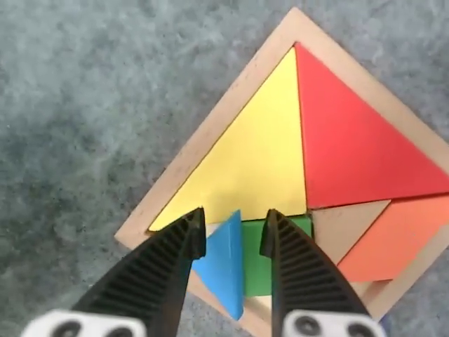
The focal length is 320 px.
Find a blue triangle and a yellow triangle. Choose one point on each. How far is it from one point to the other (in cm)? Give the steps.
Blue triangle: pixel (223, 267), depth ≈ 12.9 cm
Yellow triangle: pixel (245, 161), depth ≈ 13.5 cm
Gap across the image ≈ 4.4 cm
Depth gap = 13.5 - 12.9 = 0.6 cm
Straight-line distance = √(gap across the image² + depth gap²) = √(4.4² + 0.6²) = 4.4 cm
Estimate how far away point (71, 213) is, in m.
0.143
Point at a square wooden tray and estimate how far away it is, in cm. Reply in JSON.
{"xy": [210, 137], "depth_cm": 13.3}
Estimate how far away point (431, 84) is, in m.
0.138
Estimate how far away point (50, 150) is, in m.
0.139
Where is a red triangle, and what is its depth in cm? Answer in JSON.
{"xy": [351, 147], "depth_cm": 13.4}
